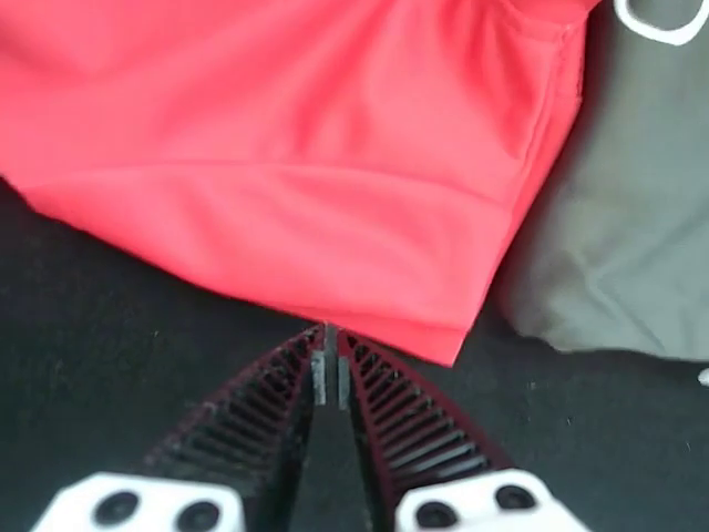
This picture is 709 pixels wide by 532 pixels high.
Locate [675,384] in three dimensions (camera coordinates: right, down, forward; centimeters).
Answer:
(12.3, 4.7, 20.0)

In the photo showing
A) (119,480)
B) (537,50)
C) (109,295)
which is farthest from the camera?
(109,295)

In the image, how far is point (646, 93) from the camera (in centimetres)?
13.9

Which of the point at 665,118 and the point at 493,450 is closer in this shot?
the point at 493,450

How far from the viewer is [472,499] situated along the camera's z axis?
0.252ft

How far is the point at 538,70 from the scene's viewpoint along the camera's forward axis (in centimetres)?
13.9

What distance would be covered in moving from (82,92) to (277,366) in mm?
96

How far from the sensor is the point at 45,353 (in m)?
0.191

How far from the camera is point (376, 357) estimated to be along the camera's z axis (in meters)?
0.119

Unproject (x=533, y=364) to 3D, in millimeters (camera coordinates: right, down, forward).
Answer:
(65, 38, 196)

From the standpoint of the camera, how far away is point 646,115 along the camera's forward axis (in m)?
0.141

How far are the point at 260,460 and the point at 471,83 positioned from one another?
0.369ft

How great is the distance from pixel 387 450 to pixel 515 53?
4.37 inches

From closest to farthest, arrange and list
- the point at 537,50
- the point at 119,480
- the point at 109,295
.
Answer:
the point at 119,480 → the point at 537,50 → the point at 109,295

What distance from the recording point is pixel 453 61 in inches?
5.58

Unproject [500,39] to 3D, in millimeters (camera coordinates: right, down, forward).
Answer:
(37, -63, 139)

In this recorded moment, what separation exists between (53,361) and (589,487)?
0.225m

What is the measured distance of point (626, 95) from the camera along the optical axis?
140 mm

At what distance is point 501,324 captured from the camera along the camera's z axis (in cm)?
19.1

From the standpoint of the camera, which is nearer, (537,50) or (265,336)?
(537,50)

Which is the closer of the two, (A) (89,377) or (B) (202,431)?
(B) (202,431)

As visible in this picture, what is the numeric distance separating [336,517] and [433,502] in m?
0.161

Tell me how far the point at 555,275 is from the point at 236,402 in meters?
0.103
